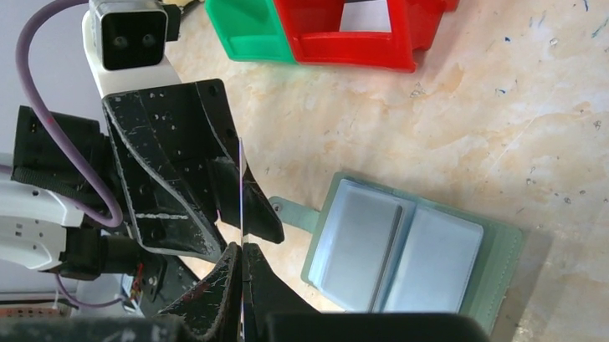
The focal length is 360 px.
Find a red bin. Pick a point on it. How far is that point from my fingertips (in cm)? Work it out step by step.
Where the fingertips would meet: at (244, 248), depth ~ 14.9 cm
Red bin: at (324, 45), depth ~ 29.8 cm
Forward = object depth - fingertip depth = 29.8 - 14.9 = 14.9 cm
Right of the fingertips ~ 6.1 cm
Down from the fingertips ~ -14.7 cm
Straight-line distance = sqrt(forward**2 + right**2 + down**2) = sqrt(14.9**2 + 6.1**2 + (-14.7)**2) = 21.8 cm
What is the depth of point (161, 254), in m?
0.560
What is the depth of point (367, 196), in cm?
28.4
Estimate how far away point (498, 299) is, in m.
0.215
